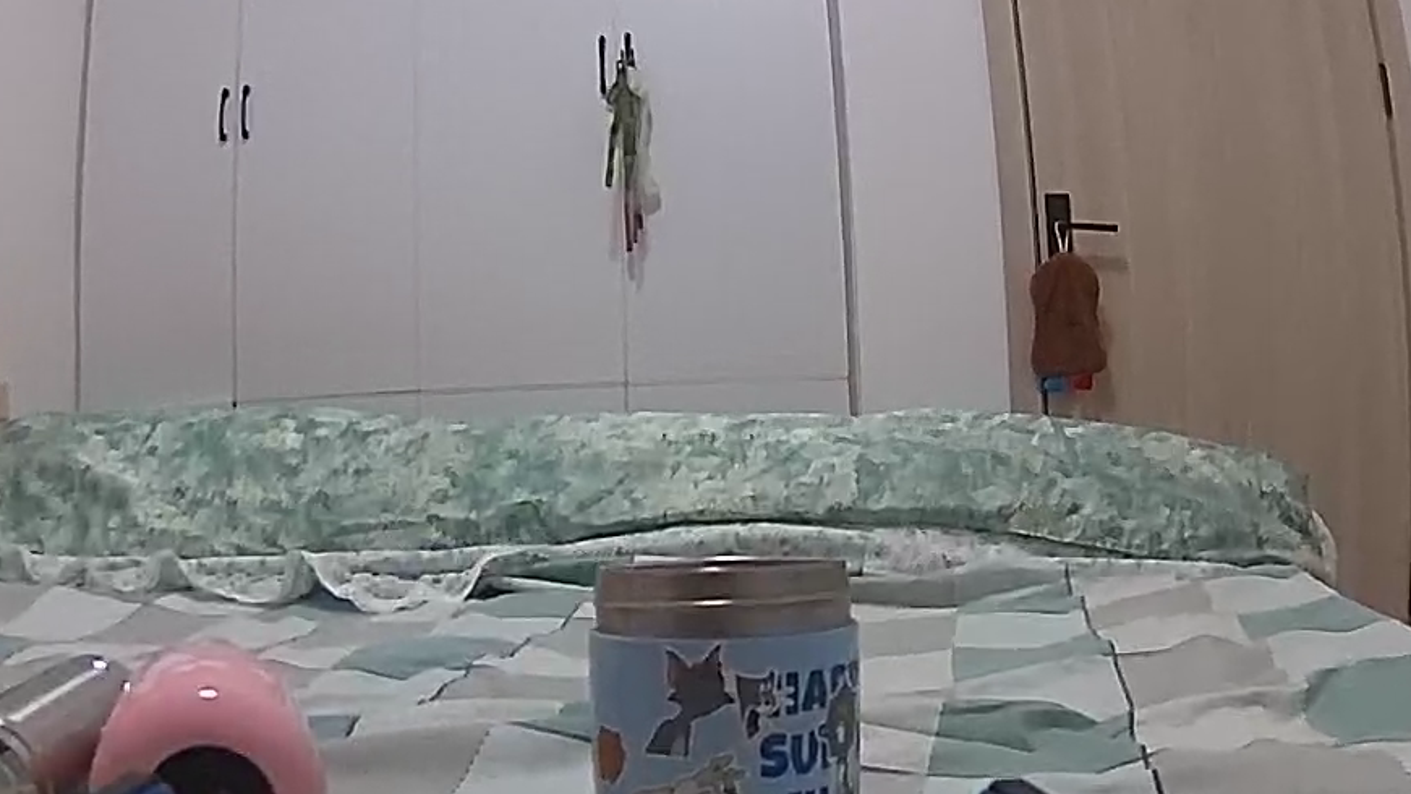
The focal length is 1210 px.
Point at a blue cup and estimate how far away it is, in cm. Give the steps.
Pixel: (723, 759)
Edges: (593, 759), (858, 754)
Apparent size = √((858 - 593)² + (759 - 754)²) = 265 px
Physical size ≈ 7.9 cm
Distance = focal length × physical size / apparent size = 1210 × 7.9 / 265 = 36.1 cm
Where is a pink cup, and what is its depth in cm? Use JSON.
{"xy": [217, 791], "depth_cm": 37.6}
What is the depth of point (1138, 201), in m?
2.127
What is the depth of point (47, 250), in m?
2.573
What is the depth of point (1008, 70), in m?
2.171
